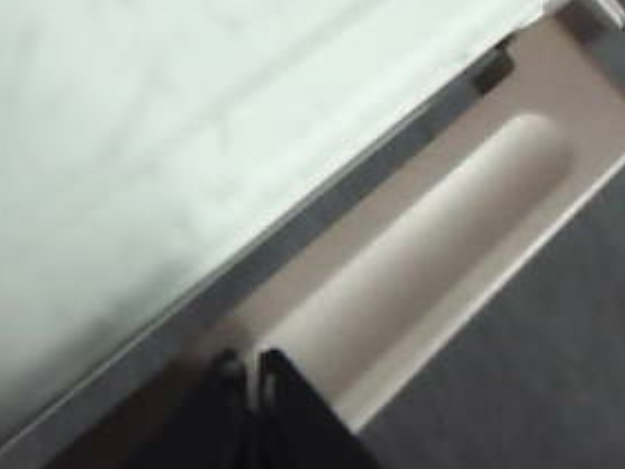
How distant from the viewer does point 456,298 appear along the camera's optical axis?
0.139 m

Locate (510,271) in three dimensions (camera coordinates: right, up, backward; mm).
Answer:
(27, -5, -143)

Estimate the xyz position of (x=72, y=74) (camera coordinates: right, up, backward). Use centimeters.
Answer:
(-2.8, 1.9, -11.7)

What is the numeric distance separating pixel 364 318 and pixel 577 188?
40mm

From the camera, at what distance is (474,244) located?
142 mm

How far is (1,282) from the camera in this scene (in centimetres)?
10.8

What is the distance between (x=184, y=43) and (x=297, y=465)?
0.055 meters

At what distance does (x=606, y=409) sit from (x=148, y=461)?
30.0 centimetres

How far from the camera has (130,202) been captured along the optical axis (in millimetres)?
115

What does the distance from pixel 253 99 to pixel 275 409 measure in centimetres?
4.0

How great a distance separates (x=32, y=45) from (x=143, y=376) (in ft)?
0.136

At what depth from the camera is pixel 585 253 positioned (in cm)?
38.4

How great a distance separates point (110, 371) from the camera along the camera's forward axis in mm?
119

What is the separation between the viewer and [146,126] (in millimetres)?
118

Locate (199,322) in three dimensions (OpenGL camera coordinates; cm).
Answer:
(-1.4, -1.1, -12.7)

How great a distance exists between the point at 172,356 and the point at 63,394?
0.054ft

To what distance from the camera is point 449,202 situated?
5.61 inches

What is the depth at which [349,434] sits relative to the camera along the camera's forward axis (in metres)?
0.100
